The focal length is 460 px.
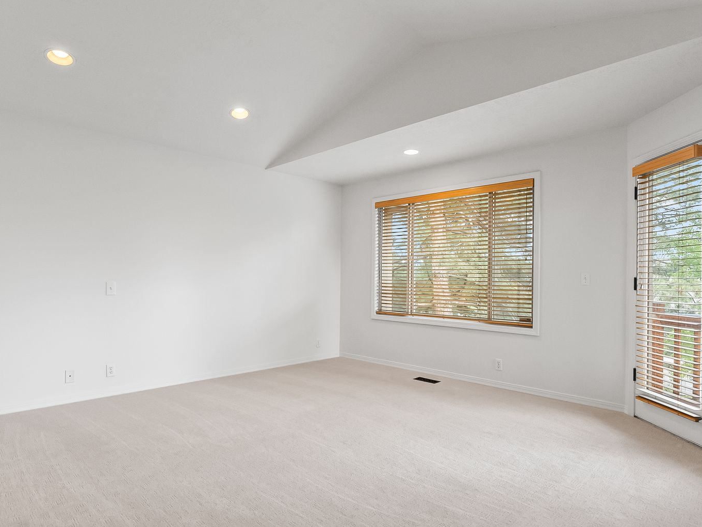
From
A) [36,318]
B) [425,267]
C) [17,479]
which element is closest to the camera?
[17,479]

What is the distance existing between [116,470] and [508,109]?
3.67 meters

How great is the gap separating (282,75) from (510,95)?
73.8 inches

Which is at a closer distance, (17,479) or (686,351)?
(17,479)

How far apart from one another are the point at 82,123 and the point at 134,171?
0.59 meters

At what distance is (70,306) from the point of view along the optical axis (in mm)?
4195

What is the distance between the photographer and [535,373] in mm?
4534

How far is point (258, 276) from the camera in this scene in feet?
18.5

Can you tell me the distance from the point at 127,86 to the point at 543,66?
317 cm

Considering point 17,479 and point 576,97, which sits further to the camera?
point 576,97

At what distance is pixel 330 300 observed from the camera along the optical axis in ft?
21.2

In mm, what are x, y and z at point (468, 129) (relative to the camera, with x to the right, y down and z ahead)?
(1039, -1179, 4106)

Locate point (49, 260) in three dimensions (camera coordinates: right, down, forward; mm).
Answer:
(-2612, -21, 4077)

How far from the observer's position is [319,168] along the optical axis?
559 centimetres

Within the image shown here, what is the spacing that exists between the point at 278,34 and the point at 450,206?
2755 millimetres

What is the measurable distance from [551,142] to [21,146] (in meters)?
4.74

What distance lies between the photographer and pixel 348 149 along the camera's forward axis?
4.76 m

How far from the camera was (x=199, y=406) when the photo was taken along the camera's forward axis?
402 centimetres

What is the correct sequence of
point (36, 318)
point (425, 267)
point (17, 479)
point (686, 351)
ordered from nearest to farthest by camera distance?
point (17, 479) < point (686, 351) < point (36, 318) < point (425, 267)

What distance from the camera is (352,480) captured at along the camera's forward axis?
8.54ft

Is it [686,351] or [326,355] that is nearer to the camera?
[686,351]

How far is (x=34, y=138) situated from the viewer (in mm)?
4035

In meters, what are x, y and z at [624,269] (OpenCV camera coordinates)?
(2.39, 0.06, 3.99)
